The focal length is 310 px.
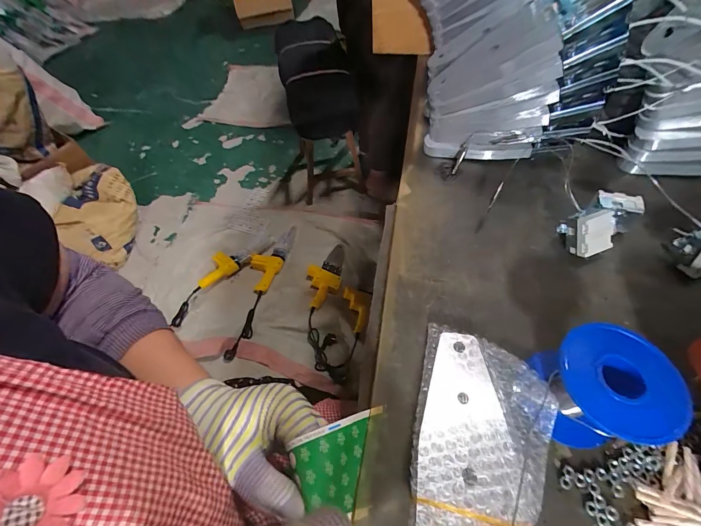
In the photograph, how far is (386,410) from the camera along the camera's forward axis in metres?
0.230

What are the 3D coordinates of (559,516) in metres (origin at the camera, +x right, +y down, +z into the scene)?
(0.133, 0.161, 0.195)

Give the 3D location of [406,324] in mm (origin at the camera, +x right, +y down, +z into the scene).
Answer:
(49, 54, 268)

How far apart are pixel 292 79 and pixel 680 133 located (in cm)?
93.7

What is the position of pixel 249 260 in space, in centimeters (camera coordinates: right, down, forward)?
(-39.0, -1.2, 119.6)

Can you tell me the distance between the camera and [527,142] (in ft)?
1.098

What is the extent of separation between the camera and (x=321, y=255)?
49.58 inches

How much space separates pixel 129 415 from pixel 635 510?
1.027ft

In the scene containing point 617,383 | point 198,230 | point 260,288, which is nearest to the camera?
point 617,383

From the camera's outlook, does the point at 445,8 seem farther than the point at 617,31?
Yes

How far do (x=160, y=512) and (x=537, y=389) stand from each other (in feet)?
0.790

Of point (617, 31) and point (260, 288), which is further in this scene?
point (260, 288)

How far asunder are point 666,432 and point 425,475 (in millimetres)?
130

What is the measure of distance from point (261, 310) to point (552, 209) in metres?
1.000

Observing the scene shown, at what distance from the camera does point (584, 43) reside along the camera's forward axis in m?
0.253

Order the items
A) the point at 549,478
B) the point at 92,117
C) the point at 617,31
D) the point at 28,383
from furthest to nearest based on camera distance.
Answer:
the point at 92,117
the point at 617,31
the point at 549,478
the point at 28,383

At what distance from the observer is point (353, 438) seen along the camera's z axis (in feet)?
0.716

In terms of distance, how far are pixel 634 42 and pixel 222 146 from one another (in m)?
1.676

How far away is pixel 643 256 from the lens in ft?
0.933

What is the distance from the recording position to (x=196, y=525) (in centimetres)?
17.7

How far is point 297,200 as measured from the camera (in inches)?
58.93

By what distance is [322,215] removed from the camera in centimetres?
130.0

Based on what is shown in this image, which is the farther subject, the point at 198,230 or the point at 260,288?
the point at 198,230
